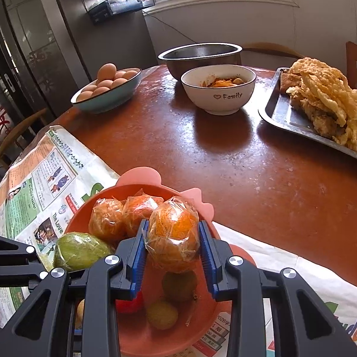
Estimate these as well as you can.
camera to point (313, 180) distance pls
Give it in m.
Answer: 0.161 m
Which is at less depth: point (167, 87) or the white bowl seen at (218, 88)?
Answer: the white bowl seen at (218, 88)
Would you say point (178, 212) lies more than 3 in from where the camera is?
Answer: yes
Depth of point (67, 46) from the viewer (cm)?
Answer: 51.3 cm
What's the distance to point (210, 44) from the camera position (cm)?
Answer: 38.1 cm
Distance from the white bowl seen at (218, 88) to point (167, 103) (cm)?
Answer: 14.3 cm
